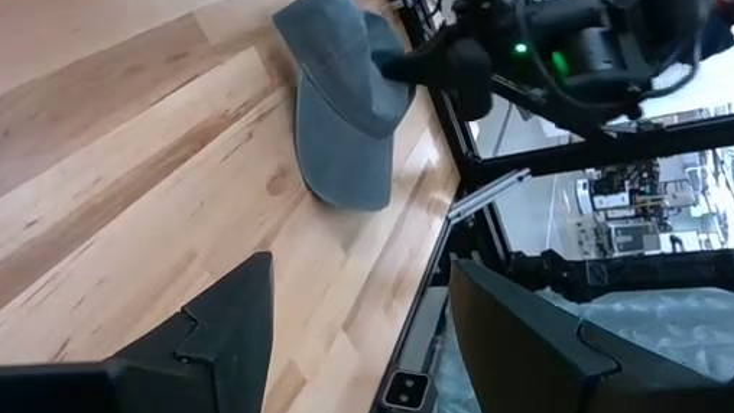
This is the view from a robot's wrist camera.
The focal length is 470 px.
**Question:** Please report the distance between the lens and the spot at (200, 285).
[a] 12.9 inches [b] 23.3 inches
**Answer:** [a]

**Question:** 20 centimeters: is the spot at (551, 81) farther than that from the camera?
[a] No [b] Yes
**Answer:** [b]

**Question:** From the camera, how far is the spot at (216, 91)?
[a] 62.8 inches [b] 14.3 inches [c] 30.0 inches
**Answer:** [b]

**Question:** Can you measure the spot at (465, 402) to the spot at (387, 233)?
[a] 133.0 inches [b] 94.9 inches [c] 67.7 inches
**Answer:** [b]

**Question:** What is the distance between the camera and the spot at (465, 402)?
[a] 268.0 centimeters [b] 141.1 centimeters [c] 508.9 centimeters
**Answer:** [a]

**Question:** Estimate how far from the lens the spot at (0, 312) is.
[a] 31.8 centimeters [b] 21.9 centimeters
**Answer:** [b]

